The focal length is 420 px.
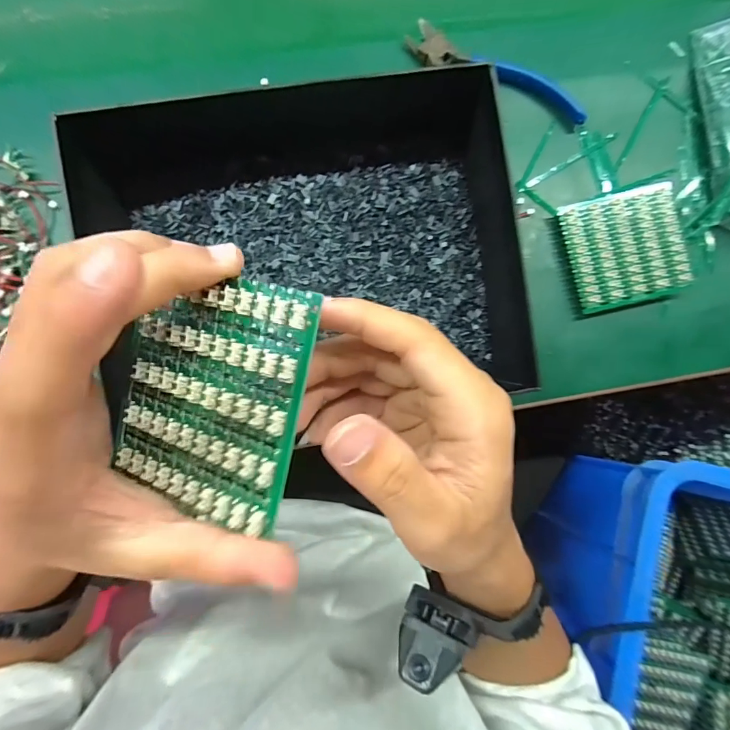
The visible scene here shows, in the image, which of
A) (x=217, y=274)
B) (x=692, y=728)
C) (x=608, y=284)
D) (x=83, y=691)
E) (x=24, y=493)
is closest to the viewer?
(x=24, y=493)

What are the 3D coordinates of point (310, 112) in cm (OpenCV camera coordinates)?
(-3.6, -16.7, 28.0)

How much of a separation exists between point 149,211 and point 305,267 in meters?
0.110

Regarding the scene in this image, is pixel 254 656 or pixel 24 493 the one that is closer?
pixel 24 493

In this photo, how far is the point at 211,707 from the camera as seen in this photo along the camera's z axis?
9.64 inches

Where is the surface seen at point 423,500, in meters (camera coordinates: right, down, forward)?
(0.019, 0.044, 0.139)

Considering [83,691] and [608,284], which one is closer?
[83,691]

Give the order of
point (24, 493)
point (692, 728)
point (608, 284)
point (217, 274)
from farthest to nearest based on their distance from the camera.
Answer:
point (692, 728) → point (608, 284) → point (217, 274) → point (24, 493)

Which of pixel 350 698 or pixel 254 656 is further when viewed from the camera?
pixel 254 656

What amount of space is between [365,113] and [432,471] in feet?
0.812

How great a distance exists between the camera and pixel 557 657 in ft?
0.996

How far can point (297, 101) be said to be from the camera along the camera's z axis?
0.275 metres

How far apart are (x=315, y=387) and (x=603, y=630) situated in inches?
15.46

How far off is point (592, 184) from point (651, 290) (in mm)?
95

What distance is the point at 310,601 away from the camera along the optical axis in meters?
0.367

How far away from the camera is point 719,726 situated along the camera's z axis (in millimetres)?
401

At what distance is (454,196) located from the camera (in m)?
0.282

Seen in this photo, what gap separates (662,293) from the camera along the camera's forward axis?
1.051ft

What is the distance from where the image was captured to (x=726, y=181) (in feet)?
1.068

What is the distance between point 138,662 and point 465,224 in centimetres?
35.9

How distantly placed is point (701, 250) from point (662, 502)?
21.0cm

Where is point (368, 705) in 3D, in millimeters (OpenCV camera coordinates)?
(2, 207, 258)

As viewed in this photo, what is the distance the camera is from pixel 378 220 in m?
0.277
